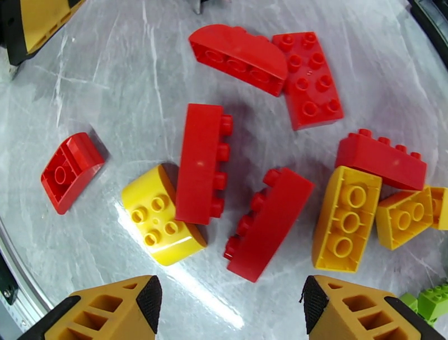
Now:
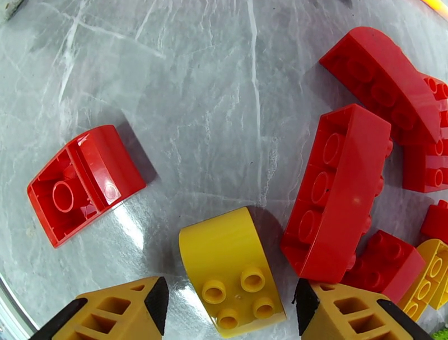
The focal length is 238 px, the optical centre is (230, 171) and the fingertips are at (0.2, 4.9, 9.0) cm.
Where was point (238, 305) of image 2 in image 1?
[153, 225]
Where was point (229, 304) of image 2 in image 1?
[148, 225]
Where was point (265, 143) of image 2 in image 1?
[166, 122]
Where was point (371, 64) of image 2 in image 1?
[212, 50]
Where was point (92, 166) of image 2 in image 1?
[74, 155]
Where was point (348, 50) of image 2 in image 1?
[198, 46]
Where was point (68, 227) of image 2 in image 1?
[63, 192]
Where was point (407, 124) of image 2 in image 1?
[265, 78]
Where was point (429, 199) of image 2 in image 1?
[334, 135]
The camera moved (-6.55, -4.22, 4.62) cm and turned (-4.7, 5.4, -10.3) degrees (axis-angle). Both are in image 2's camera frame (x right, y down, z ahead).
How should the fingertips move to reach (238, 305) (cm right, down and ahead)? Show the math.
Same point in image 1: (153, 225)
Lens distortion: too large to triangulate
Estimated depth ≈ 8.5 cm
Right of the camera ≈ 0.3 cm
Down from the camera ≈ 5.5 cm
From the fingertips = (right, down, depth) − fingertips = (0.3, 5.5, 8.5) − (0.2, 4.9, 9.0) = (0.1, 0.6, -0.5) cm
Between the fingers? yes
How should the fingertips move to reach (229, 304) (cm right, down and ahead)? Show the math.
Same point in image 1: (148, 225)
Lens distortion: too large to triangulate
Estimated depth ≈ 8.4 cm
Right of the camera ≈ 0.0 cm
Down from the camera ≈ 5.4 cm
From the fingertips = (right, down, depth) − fingertips = (0.0, 5.4, 8.4) − (0.2, 4.9, 9.0) = (-0.2, 0.5, -0.6) cm
Between the fingers? yes
